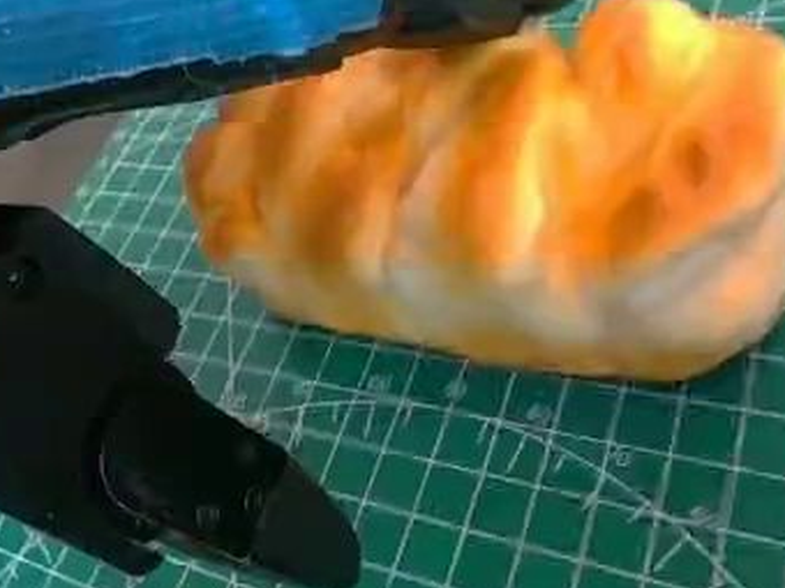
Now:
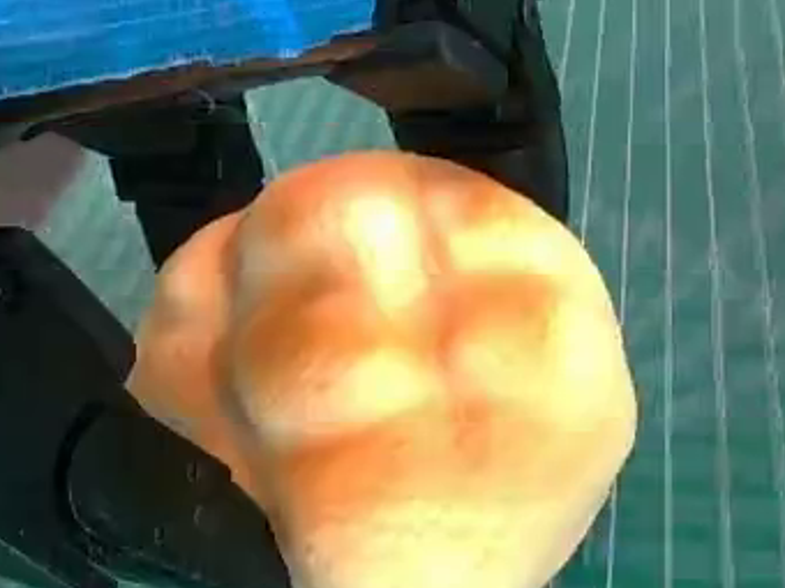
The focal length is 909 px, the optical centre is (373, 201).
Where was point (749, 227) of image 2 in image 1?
out of view
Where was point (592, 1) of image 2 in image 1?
hidden
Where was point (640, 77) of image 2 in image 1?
hidden
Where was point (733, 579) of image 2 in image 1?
out of view
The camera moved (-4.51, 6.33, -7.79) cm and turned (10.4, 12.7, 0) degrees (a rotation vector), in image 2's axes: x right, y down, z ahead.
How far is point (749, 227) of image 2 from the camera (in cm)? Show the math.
Match in image 1: out of view, so can't triangulate
Estimated depth ≈ 20.3 cm
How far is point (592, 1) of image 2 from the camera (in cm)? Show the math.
Match in image 1: hidden, so can't triangulate
Estimated depth ≈ 28.5 cm
